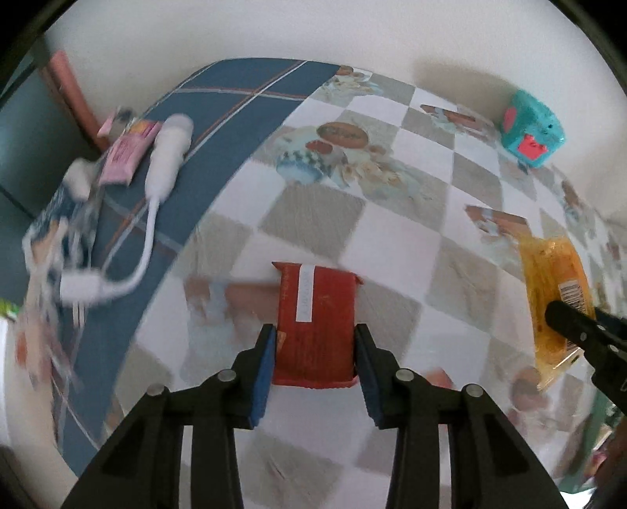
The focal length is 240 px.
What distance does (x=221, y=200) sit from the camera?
0.612ft

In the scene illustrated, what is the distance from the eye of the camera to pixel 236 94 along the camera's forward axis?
0.839 feet

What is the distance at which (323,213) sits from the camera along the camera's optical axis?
0.179 metres

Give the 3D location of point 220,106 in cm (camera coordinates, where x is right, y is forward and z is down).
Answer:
(-12.1, 24.5, -21.3)

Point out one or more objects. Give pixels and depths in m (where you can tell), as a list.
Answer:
- yellow packet (557, 298)
- white cable (150, 228)
- pink packet (124, 157): 0.184 m
- checkered tabletop (392, 251): 0.168 m
- red packet (318, 313): 0.111 m

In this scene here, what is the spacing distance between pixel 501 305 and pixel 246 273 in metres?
0.202

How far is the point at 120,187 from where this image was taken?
0.202 m

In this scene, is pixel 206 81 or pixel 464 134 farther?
pixel 206 81

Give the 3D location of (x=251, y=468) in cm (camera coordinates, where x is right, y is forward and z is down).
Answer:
(-4.1, 11.5, 13.2)

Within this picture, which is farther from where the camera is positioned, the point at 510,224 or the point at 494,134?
the point at 494,134

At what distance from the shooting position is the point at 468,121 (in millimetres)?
237

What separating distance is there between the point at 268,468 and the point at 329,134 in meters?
0.287

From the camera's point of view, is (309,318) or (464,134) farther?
(464,134)

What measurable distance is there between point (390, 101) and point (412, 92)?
0.060m

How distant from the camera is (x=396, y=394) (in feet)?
0.225

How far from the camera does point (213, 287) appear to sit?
0.160 meters

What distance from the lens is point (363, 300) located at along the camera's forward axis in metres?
0.156

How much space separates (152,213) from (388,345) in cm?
21.6
